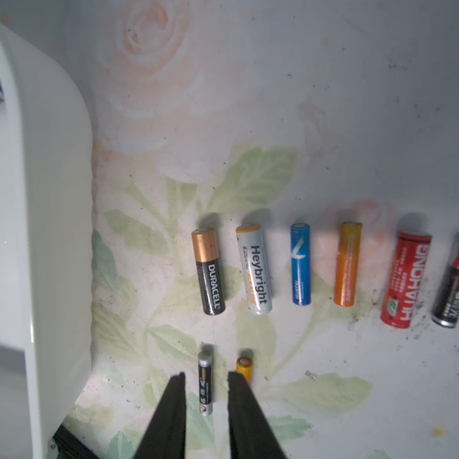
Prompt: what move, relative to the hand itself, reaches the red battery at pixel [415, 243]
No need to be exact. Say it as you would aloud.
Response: four inches right; one inch up; two inches forward

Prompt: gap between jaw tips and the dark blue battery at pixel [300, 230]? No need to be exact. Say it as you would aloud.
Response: three inches

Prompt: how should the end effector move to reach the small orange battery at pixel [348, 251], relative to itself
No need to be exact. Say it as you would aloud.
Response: three inches right; one inch up; two inches forward

